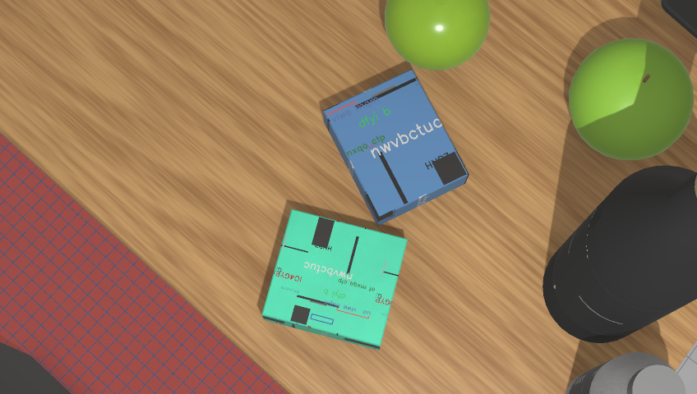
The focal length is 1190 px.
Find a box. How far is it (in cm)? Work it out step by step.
Location: (394, 147)
Edges: (366, 90), (424, 202)
Size in the image = sqrt((424 - 366)^2 + (202 - 90)^2) = 126 px
Real size: about 8.9 cm
Depth = focal length * real size / size in the image = 1190 * 8.9 / 126 = 84.1 cm
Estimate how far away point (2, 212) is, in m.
1.762
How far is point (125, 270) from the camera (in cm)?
174.3
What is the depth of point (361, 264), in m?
0.804
